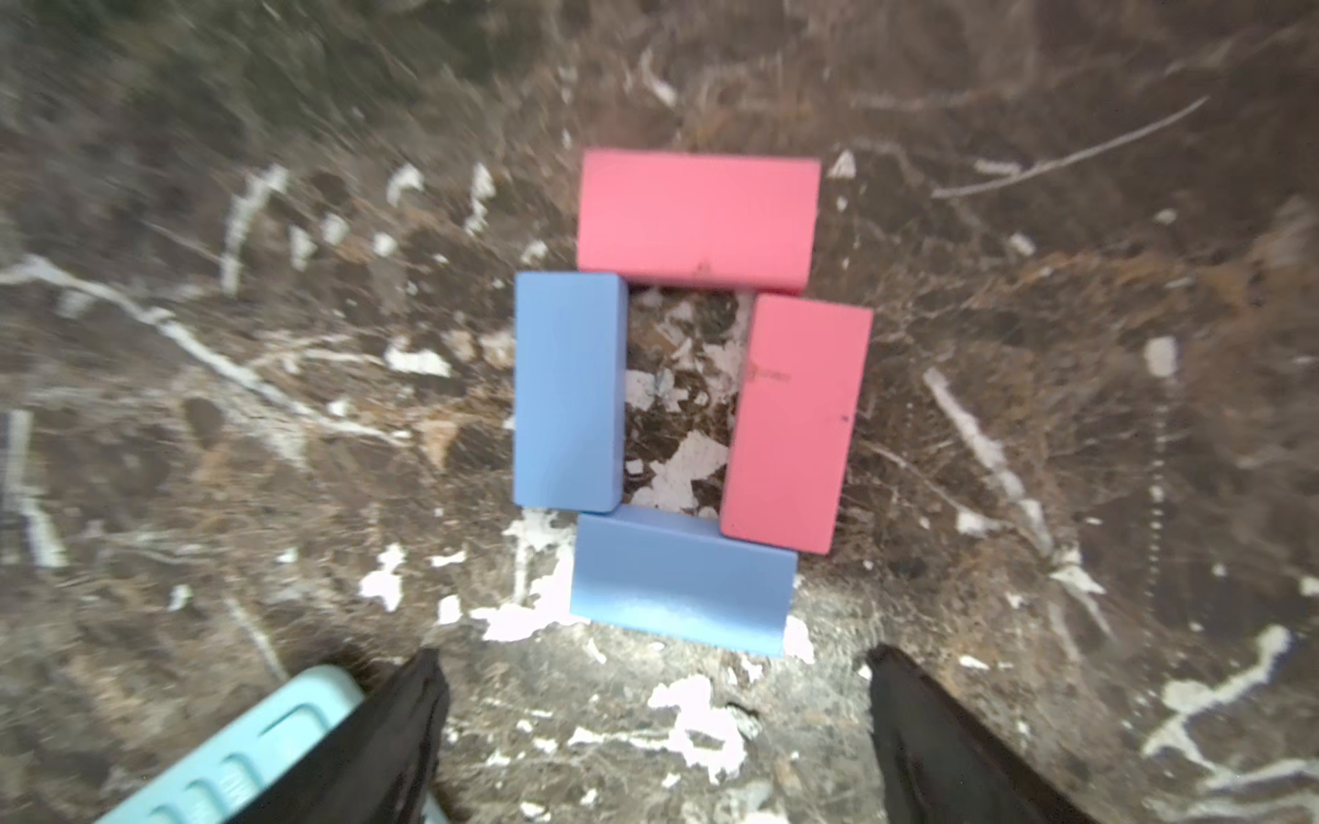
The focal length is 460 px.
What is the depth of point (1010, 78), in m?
0.120
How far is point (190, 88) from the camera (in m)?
0.148
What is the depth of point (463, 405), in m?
0.146
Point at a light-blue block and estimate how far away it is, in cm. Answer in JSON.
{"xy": [570, 304], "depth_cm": 12.3}
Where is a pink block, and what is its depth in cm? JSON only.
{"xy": [707, 221], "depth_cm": 11.7}
